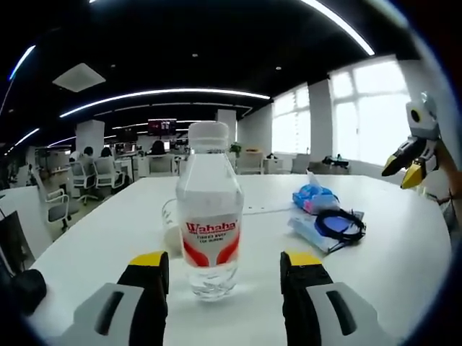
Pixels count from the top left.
width of the bottle at [209, 191] in scene ... 0.05 meters
farther from lens, the thin white strip at [183, 89] or the bottle at [209, 191] ... the thin white strip
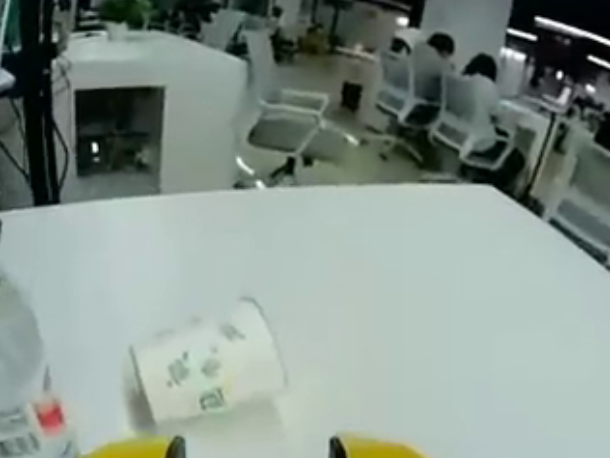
width of the paper cup at [219, 364] in scene ... 0.06 meters
